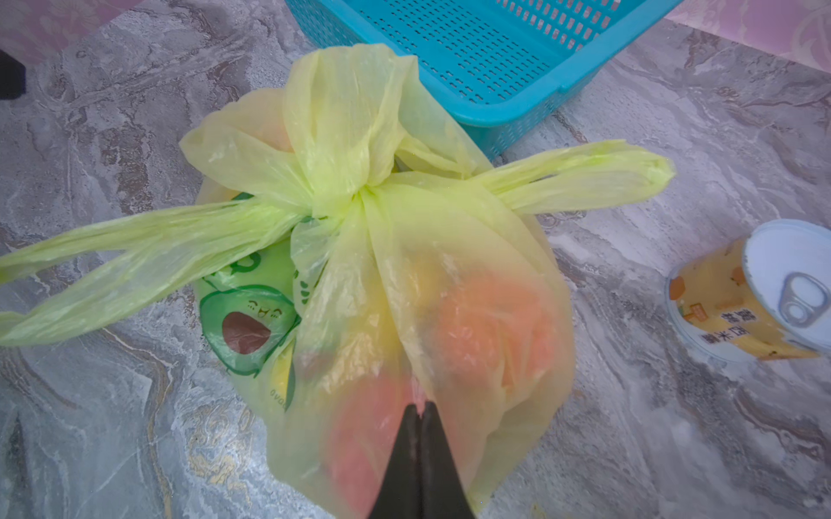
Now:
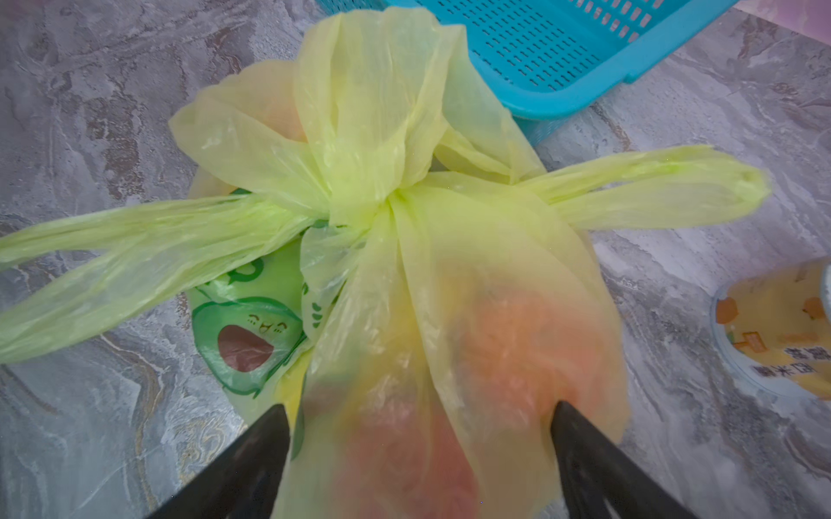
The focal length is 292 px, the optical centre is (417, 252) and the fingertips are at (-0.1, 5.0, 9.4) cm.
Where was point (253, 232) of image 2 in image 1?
[252, 229]
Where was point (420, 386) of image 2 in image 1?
[388, 340]
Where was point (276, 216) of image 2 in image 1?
[270, 216]
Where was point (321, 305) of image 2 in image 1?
[308, 283]
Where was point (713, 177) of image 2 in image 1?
[629, 165]
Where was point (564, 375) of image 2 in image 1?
[506, 326]
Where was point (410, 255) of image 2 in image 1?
[377, 237]
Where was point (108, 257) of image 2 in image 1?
[131, 253]
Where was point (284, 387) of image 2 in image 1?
[279, 364]
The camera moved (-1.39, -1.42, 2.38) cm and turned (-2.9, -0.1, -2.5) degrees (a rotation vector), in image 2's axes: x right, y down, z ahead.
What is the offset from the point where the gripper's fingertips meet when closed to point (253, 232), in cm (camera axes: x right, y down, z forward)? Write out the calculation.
Same point in image 1: (252, 229)
Lens distortion: small
Without the rotation = (252, 229) rotated by (2.9, 0.1, 2.5) degrees = (253, 207)
Parallax in y = 207 − 232 = -25 px
Pixels from centre = 207 − 252 = -45 px
Depth = (focal length × move down − pixels from centre × move ahead) ÷ parallax = (292 × (-1.42) − (-45) × 2.38) ÷ (-25) = (-414.64 − (-107.1)) ÷ (-25) = -307.54 ÷ (-25) = 12.3 cm
Right of the camera = (x − centre x) × depth ÷ focal length = (253 − 417) × 12.3 ÷ 292 = -6.9 cm
Down from the camera = (y − centre y) × depth ÷ focal length = (232 − 252) × 12.3 ÷ 292 = -0.8 cm
Offset = (right, down, depth) − fingertips = (-6.9, -0.8, 12.3) − (-0.1, 5.0, 9.4) = (-6.8, -5.8, 2.9) cm
If I closed now, would that point be between the fingertips? no
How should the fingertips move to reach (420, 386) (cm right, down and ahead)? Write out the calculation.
Same point in image 1: (388, 340)
Lens distortion: small
Without the rotation = (388, 340) rotated by (2.9, 0.1, 2.5) degrees = (385, 323)
Parallax in y = 323 − 386 = -63 px
Pixels from centre = 323 − 252 = 71 px
Depth = (focal length × move down − pixels from centre × move ahead) ÷ parallax = (292 × (-1.42) − 71 × 2.38) ÷ (-63) = (-414.64 − 168.98) ÷ (-63) = -583.62 ÷ (-63) = 9.3 cm
Right of the camera ≈ 0.1 cm
Down from the camera ≈ 4.0 cm
Offset = (right, down, depth) − fingertips = (0.1, 4.0, 9.3) − (-0.1, 5.0, 9.4) = (0.2, -1.0, -0.1) cm
If I closed now, would that point be between the fingertips? maybe
